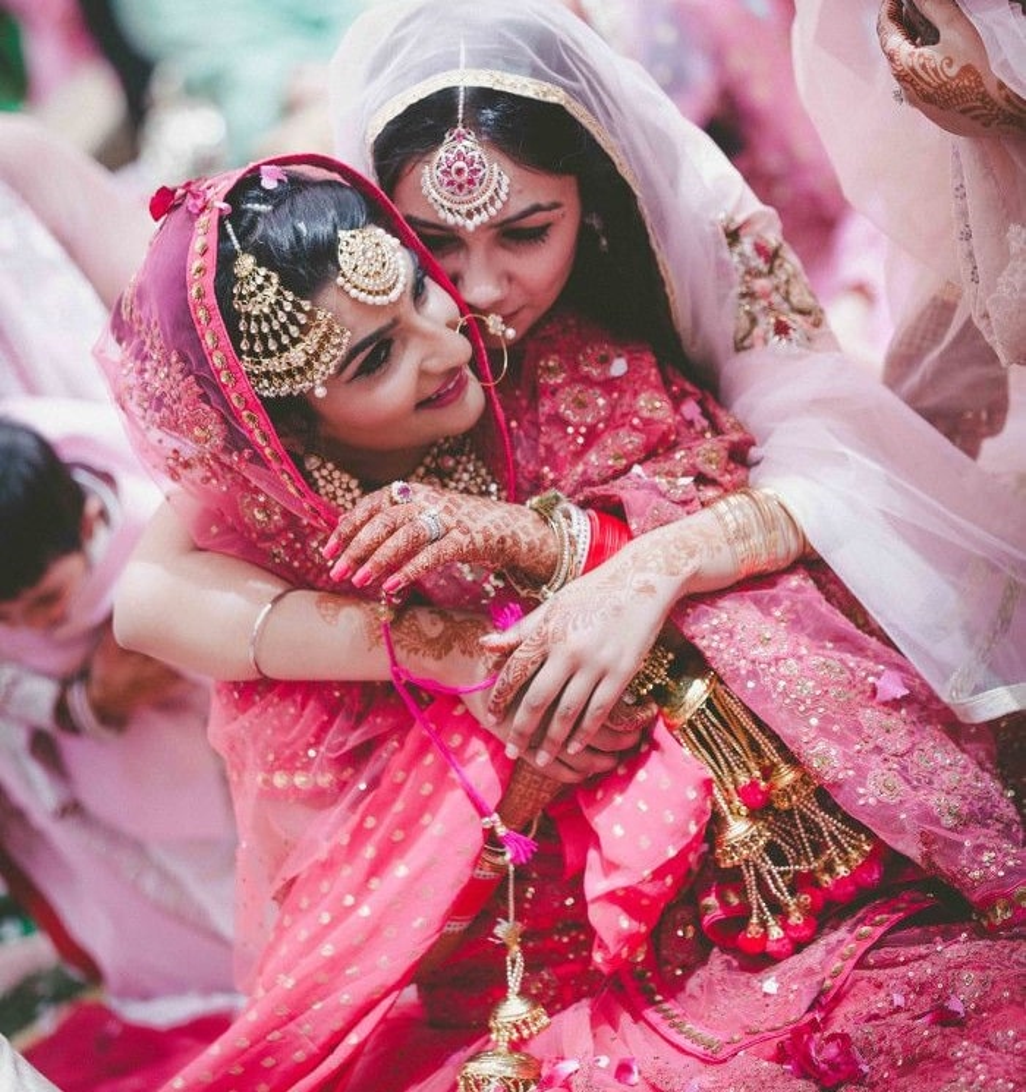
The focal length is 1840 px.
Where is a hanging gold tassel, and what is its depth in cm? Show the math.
Pixel: (767, 818)
Endpoints: (691, 672), (817, 924)
Span in pixels = sqrt((817 - 691)^2 + (924 - 672)^2) = 282 px
True span ≈ 19.5 cm
Depth = focal length * true span / span in pixels = 1840 * 19.5 / 282 = 127.2 cm
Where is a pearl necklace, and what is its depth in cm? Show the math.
Pixel: (430, 472)
Endpoints: (309, 481), (487, 468)
Span in pixels = sqrt((487 - 309)^2 + (481 - 468)^2) = 178 px
True span ≈ 13.0 cm
Depth = focal length * true span / span in pixels = 1840 * 13.0 / 178 = 134.4 cm
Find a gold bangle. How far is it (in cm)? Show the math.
Pixel: (263, 626)
Endpoints: (249, 666), (283, 588)
Span in pixels = sqrt((283 - 249)^2 + (666 - 588)^2) = 85 px
True span ≈ 5.9 cm
Depth = focal length * true span / span in pixels = 1840 * 5.9 / 85 = 127.7 cm
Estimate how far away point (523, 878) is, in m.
1.34
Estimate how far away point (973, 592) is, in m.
1.30
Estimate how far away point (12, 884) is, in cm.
179.8
